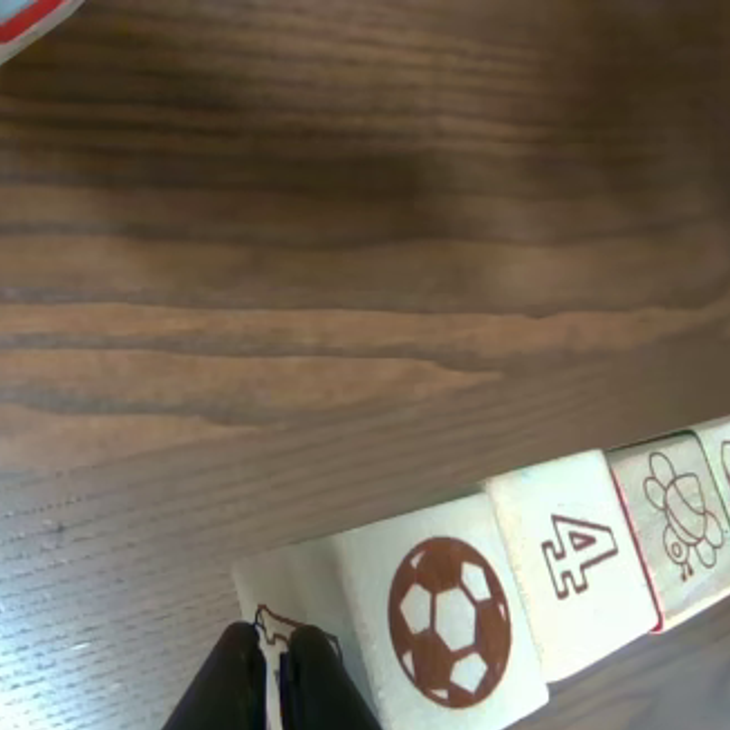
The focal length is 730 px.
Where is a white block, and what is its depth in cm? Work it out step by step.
Pixel: (576, 563)
Edge pixels: (545, 463), (604, 654)
Span in the image = sqrt((604 - 545)^2 + (654 - 463)^2) = 200 px
Actual span ≈ 2.8 cm
Distance from the camera = focal length * actual span / span in the image = 730 * 2.8 / 200 = 10.2 cm
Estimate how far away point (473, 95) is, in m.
0.24
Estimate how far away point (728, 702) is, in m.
0.40
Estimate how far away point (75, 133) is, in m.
0.18
